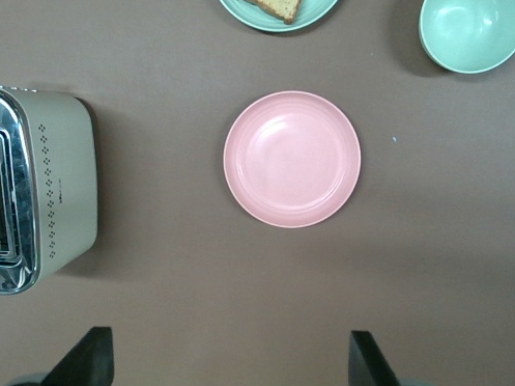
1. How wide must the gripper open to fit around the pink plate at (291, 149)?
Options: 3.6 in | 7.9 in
7.9 in
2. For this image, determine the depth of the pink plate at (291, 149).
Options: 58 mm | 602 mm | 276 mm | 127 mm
602 mm
